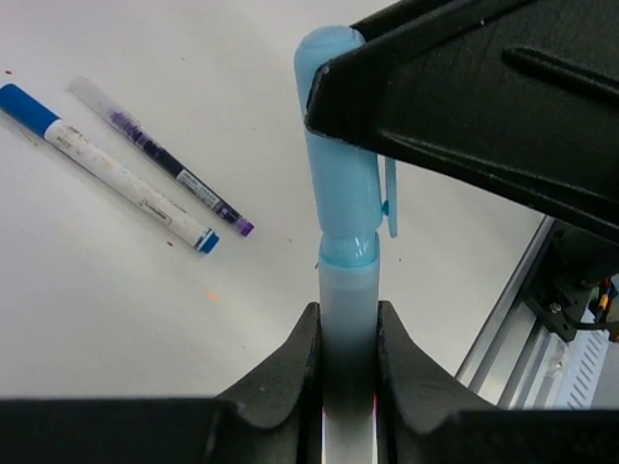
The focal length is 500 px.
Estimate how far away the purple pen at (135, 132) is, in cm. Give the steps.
Real size: about 14.6 cm
Edge pixels: (73, 80), (251, 230)
Apparent size = sqrt((251 - 73)^2 + (230 - 80)^2) = 233 px
Distance from the camera = focal length * real size / apparent size = 500 * 14.6 / 233 = 31.3 cm
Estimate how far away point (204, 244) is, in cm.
30.1
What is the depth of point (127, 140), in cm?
31.2
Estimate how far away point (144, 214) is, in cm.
29.9
